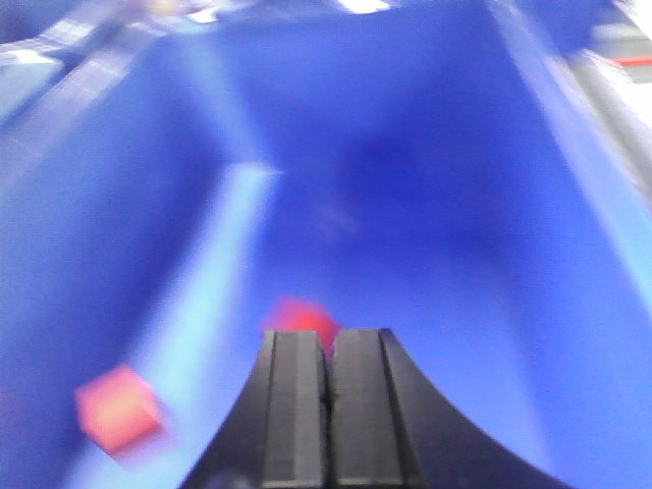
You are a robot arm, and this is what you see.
The camera's distance to point (76, 242) comes out to 38.7 centimeters.
Point (591, 227) lies at roughly 24.9 centimeters from the camera.
From the lens, point (115, 443) is about 32.0 centimeters away.
From where the picture was taken, point (621, 245) is about 22.4 centimeters away.
The camera's distance to point (151, 325) comes out to 42.3 centimeters.
